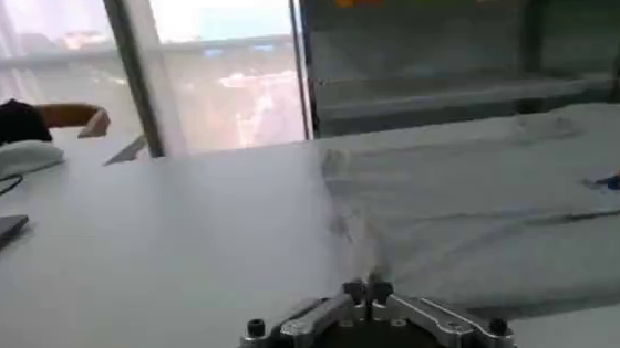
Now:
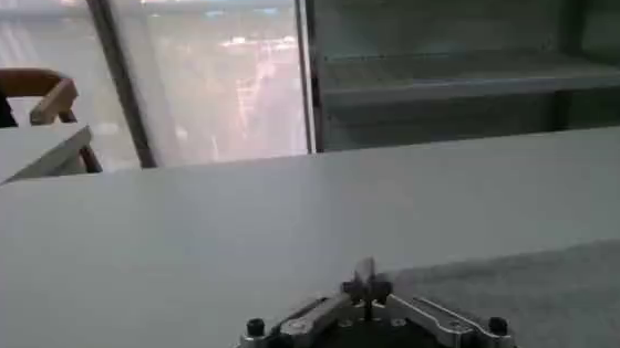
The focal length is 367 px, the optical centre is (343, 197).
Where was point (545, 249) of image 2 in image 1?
[457, 175]
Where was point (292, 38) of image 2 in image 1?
[290, 71]
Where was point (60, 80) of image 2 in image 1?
[96, 111]
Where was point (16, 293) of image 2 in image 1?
[145, 208]
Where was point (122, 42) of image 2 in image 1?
[146, 78]
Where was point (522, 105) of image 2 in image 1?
[495, 117]
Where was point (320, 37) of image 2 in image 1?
[316, 65]
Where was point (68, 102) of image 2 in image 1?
[103, 129]
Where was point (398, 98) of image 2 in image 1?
[383, 112]
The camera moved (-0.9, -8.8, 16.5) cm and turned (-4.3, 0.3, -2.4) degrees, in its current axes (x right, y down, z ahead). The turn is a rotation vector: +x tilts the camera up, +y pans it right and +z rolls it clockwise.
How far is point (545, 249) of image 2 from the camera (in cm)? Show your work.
Same point in image 1: (457, 175)
Lens distortion: small
With the camera's turn undone = (457, 175) rotated by (4.3, -0.3, 2.4) degrees = (457, 152)
Shift in y = 152 − 249 = -97 px
Pixels from centre = 152 − 197 = -45 px
Depth = (focal length × move down − pixels from centre × move ahead) ÷ shift = (367 × (-8.8) − (-45) × 16.5) ÷ (-97) = (-3229.6 − (-742.5)) ÷ (-97) = -2487.1 ÷ (-97) = 25.6 cm
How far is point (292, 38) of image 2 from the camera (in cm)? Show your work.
Same point in image 1: (290, 71)
Lens distortion: small
With the camera's turn undone = (290, 71) rotated by (4.3, -0.3, 2.4) degrees = (293, 37)
Shift in x = 293 − 292 = 1 px, too small to triangulate
Depth by eye ≈ 135.7 cm
